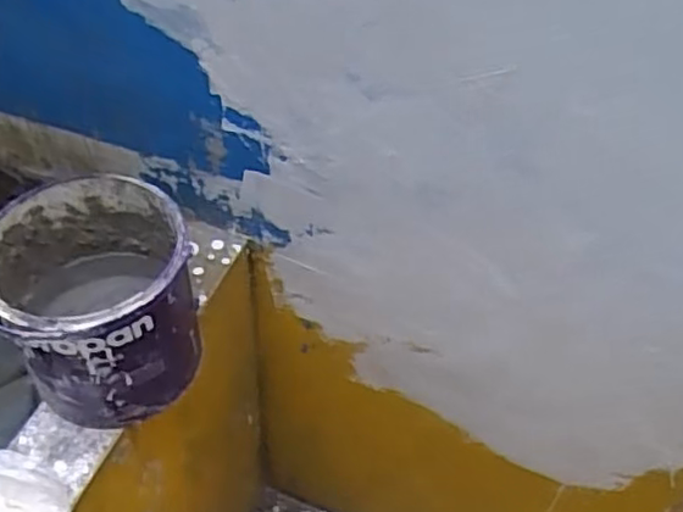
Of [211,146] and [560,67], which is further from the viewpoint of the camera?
[211,146]

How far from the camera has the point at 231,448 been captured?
112.0 cm

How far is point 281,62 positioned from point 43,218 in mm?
279

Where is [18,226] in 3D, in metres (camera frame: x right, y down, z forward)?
(-0.309, -0.029, 0.710)

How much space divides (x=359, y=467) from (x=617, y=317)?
0.620 m

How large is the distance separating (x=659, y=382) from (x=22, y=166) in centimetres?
84.2

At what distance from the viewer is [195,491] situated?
1024 mm

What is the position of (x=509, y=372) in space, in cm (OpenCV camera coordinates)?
(20.8, 14.5, 91.4)

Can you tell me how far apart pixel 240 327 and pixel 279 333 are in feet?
0.187

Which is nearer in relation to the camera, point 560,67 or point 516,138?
point 560,67

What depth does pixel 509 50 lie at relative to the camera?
604 millimetres

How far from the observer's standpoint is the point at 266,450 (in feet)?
4.362

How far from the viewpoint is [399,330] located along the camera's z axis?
942mm

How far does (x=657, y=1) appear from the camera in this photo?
1.732 ft

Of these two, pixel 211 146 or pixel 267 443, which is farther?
pixel 267 443

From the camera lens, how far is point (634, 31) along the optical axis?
1.818 feet

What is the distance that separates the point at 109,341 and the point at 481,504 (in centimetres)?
76.7

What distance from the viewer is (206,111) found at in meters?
0.790

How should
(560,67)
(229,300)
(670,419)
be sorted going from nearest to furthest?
(560,67)
(670,419)
(229,300)

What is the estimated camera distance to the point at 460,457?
111.3 centimetres

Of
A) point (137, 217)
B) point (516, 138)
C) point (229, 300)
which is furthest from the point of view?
point (229, 300)

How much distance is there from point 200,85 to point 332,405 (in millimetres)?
568

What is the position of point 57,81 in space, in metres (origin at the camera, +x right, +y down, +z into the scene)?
(-0.326, -0.201, 0.852)
